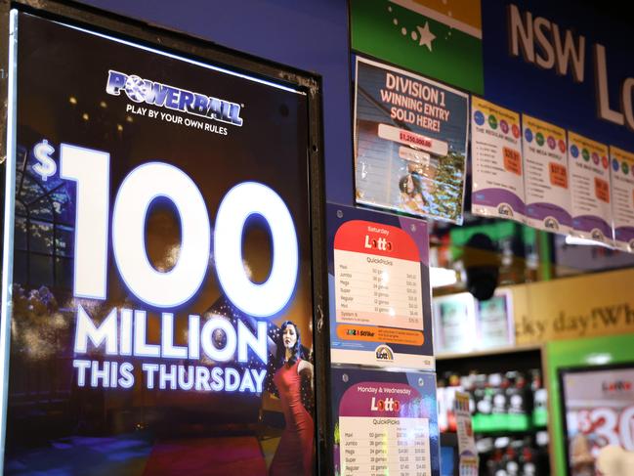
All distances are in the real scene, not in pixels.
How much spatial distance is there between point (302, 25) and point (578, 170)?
145 centimetres

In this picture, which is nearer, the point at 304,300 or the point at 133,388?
the point at 133,388

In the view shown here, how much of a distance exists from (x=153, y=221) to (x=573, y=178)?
1.97 metres

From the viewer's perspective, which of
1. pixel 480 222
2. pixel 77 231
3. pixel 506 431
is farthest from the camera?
pixel 506 431

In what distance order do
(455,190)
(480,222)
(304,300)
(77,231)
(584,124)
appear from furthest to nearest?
(480,222)
(584,124)
(455,190)
(304,300)
(77,231)

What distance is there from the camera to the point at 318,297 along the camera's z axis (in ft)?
7.70

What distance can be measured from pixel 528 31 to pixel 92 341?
2234 millimetres

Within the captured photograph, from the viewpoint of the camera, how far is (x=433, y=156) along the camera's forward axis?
285 centimetres

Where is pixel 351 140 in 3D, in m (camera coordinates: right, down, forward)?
(0.10, -0.28, 2.61)

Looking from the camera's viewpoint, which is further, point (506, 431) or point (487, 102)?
point (506, 431)

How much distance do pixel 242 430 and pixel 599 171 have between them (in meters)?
2.10

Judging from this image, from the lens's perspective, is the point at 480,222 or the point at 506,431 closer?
the point at 480,222

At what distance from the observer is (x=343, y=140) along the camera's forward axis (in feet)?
8.49

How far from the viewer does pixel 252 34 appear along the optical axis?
95.2 inches

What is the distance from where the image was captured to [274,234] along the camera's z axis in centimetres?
229

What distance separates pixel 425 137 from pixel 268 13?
0.66 meters

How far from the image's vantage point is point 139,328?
6.46 ft

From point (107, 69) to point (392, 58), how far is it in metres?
1.03

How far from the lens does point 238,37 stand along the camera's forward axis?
2383mm

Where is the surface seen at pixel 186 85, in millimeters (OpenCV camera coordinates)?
(-316, -368, 2197)

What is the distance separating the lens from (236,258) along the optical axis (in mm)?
2197

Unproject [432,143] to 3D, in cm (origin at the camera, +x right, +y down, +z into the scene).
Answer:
(36, -30, 285)

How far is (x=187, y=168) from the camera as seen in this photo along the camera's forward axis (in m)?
2.14
